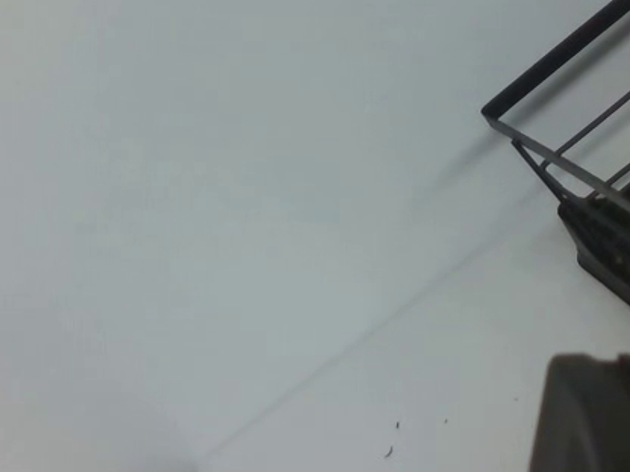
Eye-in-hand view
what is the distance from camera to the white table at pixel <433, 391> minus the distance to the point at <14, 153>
8.6 cm
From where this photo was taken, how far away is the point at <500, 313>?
59.1 cm
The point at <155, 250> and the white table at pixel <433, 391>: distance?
19.3 cm
